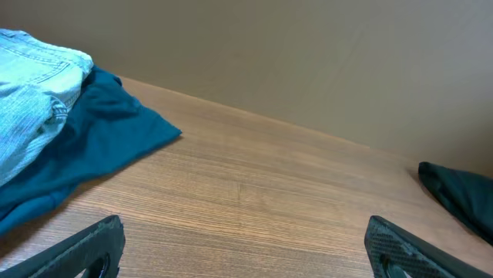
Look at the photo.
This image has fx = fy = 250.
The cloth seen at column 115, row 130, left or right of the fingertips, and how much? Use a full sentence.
The side-to-side move that centers the gripper on the cloth seen at column 115, row 130 is 199 mm left.

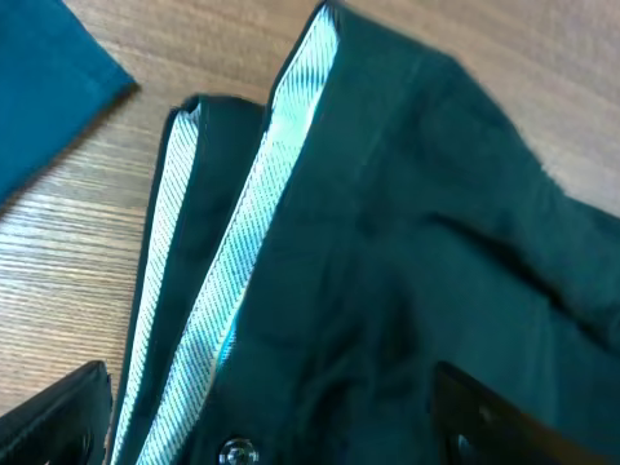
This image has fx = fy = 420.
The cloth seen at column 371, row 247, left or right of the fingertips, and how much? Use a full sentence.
The side-to-side move that centers the gripper on the cloth seen at column 371, row 247 is 48 mm right.

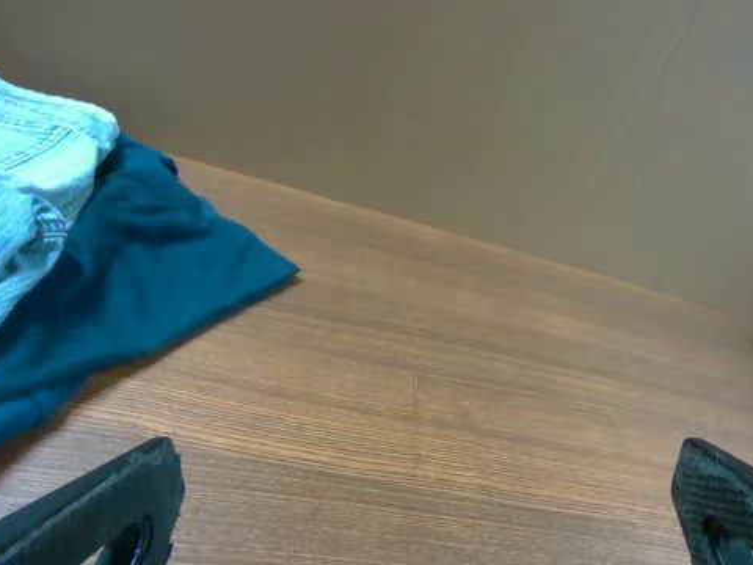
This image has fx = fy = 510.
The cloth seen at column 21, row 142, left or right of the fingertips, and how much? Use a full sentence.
The side-to-side move that centers the gripper on the cloth seen at column 21, row 142 is 314 mm left.

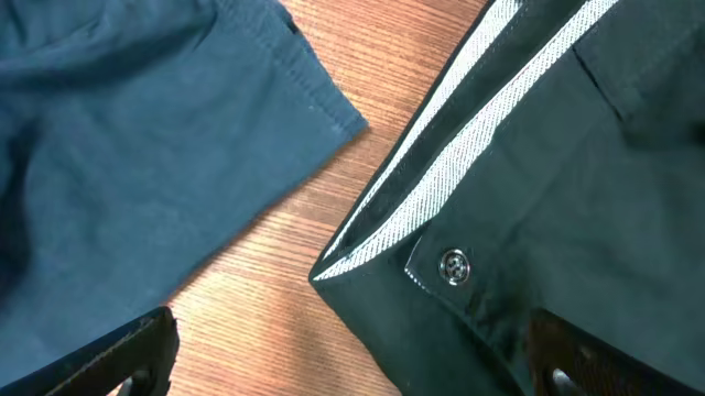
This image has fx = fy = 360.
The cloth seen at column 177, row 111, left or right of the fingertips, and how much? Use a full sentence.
The side-to-side move that centers the gripper on the cloth seen at column 177, row 111 is 78 mm left.

